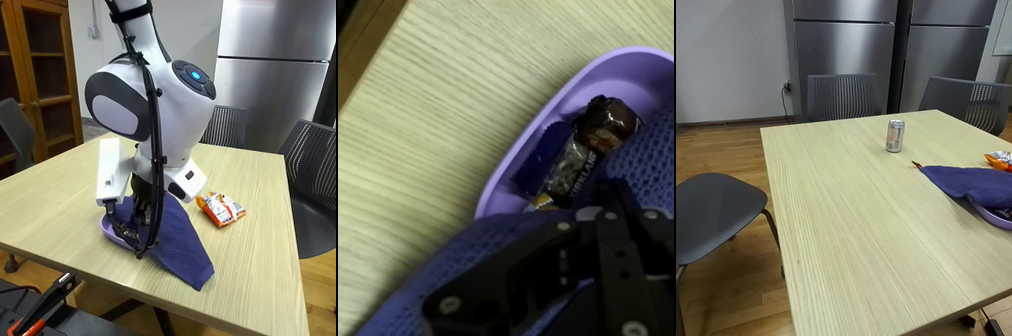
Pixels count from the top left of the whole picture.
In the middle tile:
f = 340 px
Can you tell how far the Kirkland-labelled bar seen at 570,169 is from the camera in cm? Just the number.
19.0
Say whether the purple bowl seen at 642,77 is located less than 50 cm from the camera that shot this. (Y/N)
Y
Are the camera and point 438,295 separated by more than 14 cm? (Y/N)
N
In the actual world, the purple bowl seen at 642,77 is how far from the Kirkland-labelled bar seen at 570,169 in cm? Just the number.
8.0
